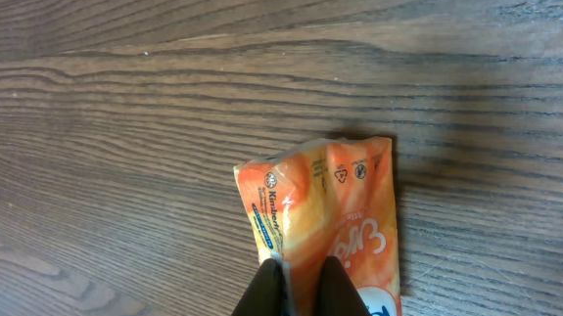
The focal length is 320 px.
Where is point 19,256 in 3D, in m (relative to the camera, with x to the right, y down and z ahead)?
(-0.236, 0.089, 0.293)

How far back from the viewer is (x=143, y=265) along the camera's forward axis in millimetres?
207

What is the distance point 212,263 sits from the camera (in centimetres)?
17.6

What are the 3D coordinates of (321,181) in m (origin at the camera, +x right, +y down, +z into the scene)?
(0.011, 0.006, 0.087)

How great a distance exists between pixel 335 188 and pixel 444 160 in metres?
0.047

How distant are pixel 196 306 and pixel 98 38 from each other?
168mm

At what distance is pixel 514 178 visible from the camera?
10.2 cm

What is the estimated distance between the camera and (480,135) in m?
0.104

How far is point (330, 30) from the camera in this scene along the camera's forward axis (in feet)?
0.405

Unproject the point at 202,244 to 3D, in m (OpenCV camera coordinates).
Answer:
(-0.044, 0.048, 0.178)

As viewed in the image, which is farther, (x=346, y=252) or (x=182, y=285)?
(x=182, y=285)

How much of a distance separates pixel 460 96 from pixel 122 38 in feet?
0.566

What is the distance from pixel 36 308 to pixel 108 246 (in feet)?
0.484

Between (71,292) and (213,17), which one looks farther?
(71,292)

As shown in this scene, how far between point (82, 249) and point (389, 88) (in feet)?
0.797

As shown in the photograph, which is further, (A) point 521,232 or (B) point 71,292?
(B) point 71,292

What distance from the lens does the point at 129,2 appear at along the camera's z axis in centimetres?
17.3

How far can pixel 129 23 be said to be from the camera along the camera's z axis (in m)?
0.176

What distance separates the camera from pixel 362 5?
11.6 cm

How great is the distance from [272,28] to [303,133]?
0.046 m

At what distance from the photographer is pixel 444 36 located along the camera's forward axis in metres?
0.105

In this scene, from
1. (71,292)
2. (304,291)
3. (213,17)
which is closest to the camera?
(304,291)

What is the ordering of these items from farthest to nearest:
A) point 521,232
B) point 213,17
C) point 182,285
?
point 182,285 > point 213,17 > point 521,232
